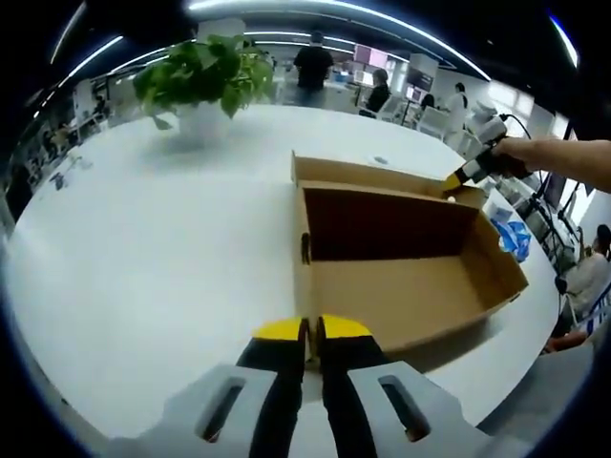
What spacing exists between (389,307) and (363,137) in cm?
59.8

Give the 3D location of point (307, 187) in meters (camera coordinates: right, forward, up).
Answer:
(-0.005, 0.186, 0.037)

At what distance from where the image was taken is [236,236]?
254 mm

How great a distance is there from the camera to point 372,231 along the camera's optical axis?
228mm

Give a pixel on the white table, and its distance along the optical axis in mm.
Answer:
[143,258], 198 mm

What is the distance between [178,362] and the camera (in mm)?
128

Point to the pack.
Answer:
(506,232)

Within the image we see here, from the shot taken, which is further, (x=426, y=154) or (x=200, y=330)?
(x=426, y=154)

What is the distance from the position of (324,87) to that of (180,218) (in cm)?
287.5

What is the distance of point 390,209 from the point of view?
213mm

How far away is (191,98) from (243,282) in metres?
0.386

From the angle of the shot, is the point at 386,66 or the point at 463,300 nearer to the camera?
the point at 463,300

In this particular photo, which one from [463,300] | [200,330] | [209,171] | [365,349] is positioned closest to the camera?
[365,349]

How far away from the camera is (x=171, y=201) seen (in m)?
0.281

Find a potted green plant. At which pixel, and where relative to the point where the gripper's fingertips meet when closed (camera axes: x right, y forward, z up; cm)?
(200, 81), offset (-22.2, 15.5, 34.4)

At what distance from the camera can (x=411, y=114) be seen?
305.6 centimetres

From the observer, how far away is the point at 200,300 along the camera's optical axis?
0.182 metres

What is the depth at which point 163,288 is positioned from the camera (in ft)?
0.587

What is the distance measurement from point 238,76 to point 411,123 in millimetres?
3667

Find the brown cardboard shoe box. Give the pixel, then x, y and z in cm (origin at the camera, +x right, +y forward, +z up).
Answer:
(401,286), at (10.4, 21.4, -7.0)

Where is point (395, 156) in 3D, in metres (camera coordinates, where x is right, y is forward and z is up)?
(0.257, 0.562, 0.222)
